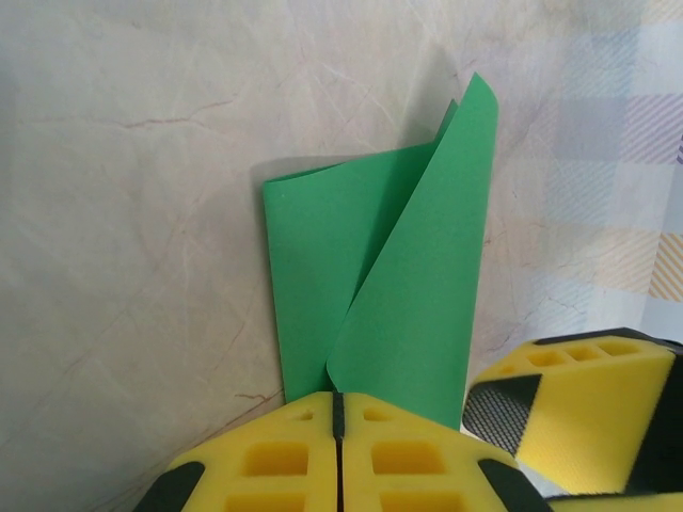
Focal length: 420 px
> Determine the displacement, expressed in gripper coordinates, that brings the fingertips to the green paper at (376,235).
0.8 cm right, 3.5 cm up and 1.9 cm forward
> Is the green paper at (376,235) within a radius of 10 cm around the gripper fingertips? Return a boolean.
True
